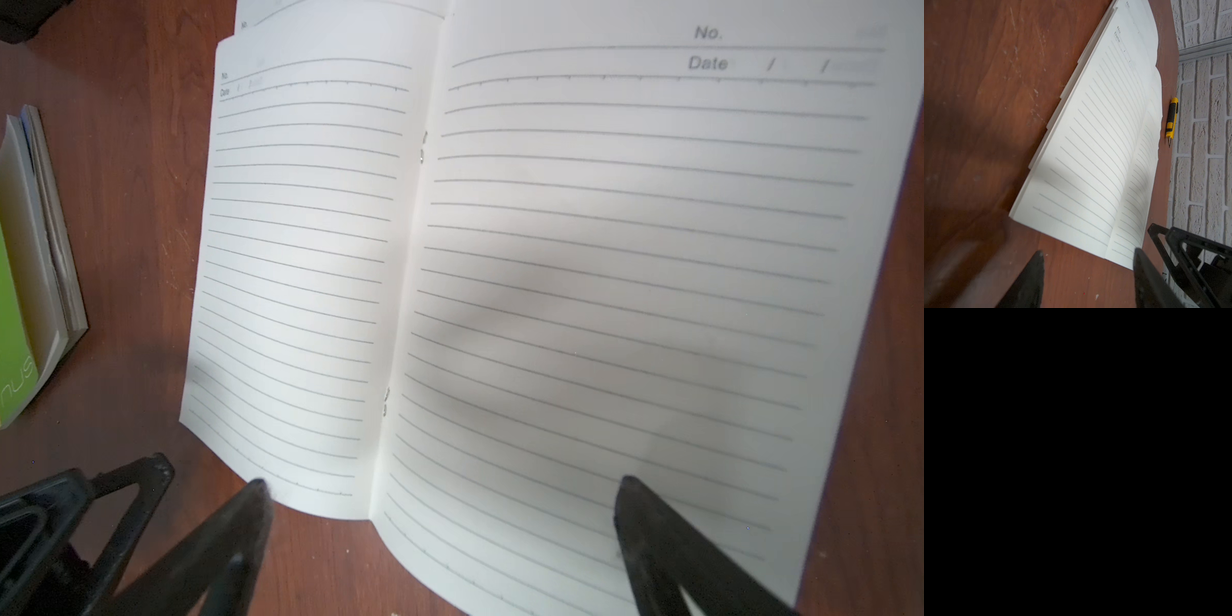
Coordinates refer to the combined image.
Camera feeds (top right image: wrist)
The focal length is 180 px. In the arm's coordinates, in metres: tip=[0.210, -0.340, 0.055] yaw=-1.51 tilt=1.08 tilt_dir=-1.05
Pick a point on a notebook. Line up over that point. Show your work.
Notebook: at (1101, 154)
Spot straight below the gripper: (1035, 233)
Gap right in the image ≈ 0.070 m
Gap up in the image ≈ 0.044 m
Image right, in the arm's axes = (cos(yaw), sin(yaw)) = (cos(-1.51), sin(-1.51)) = (0.061, -0.998)
Image up, in the arm's axes = (-sin(yaw), cos(yaw)) = (0.998, 0.061)
Move = gap right * image right + gap up * image up = 0.070 * (0.061, -0.998) + 0.044 * (0.998, 0.061) = (0.048, -0.067) m
Target = tip + move = (0.210, -0.340) + (0.048, -0.067) = (0.258, -0.407) m
Distance to move = sqrt(0.048^2 + (-0.067)^2) = 0.082 m
Lined up before the move (within 0.02 m)? 0.082 >= 0.02, so no
